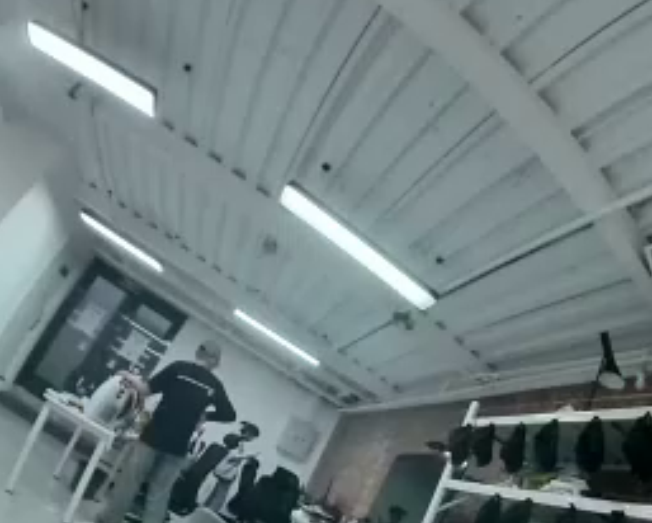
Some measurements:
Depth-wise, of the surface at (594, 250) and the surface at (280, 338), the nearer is the surface at (594, 250).
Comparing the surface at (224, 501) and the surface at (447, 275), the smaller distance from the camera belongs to the surface at (447, 275).
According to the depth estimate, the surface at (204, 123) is 10 feet from the camera.
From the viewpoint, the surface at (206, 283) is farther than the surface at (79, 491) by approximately 9 feet.
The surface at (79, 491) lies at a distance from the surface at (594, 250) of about 13 feet.
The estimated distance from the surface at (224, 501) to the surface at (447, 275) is 15 feet.
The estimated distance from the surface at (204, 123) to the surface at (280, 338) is 9 feet.
